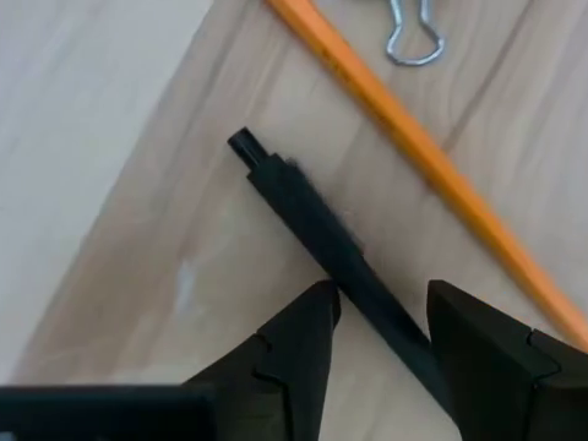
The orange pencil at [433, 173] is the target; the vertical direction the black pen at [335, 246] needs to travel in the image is up.
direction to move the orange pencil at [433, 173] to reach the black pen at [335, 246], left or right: left
